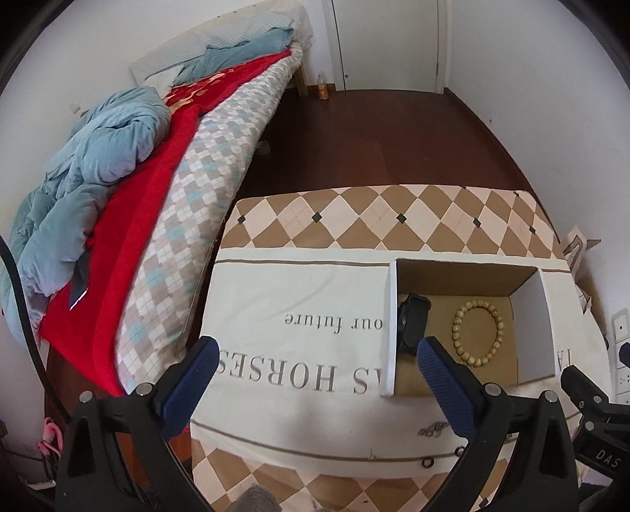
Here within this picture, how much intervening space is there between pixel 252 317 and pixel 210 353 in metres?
0.188

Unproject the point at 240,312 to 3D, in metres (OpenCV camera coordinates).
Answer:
(-0.094, 0.056, 0.284)

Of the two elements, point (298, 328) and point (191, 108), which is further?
point (191, 108)

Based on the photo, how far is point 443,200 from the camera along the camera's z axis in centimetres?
32.5

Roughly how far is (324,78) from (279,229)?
1864 mm

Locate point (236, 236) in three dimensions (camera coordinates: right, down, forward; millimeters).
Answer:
(-120, -46, 347)

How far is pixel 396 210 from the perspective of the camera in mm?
326

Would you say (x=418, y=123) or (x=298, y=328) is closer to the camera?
(x=298, y=328)

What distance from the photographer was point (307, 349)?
25.1 centimetres

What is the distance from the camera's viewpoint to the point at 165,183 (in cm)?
39.9

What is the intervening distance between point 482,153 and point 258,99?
47.19 inches

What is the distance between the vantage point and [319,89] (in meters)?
1.489

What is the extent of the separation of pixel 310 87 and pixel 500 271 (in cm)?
204.0

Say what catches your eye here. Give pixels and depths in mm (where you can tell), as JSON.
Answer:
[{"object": "bed", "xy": [130, 189], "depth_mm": 413}, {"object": "band", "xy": [412, 324]}, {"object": "bracelet", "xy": [478, 333]}]

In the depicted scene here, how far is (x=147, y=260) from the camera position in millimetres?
321

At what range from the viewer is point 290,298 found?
0.285m

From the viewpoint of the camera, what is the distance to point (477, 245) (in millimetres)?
279

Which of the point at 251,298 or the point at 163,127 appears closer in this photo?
the point at 251,298
